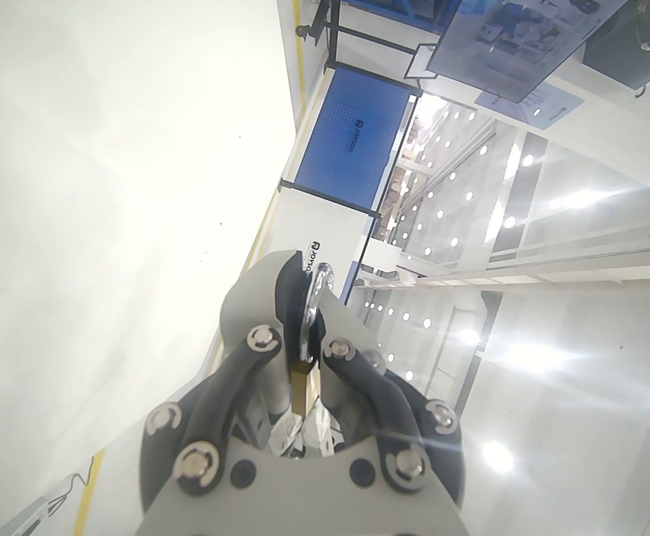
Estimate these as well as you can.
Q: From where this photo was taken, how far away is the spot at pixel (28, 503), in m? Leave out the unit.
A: 0.22
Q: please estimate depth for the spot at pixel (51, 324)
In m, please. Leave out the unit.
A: 0.19
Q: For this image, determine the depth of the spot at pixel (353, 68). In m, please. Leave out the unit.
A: 3.24
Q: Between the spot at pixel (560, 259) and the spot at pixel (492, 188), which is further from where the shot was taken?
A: spot at pixel (492, 188)
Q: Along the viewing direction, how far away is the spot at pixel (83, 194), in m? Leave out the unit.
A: 0.18
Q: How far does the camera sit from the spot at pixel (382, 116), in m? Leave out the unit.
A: 3.22
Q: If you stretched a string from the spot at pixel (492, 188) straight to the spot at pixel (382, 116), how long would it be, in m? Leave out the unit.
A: 2.64
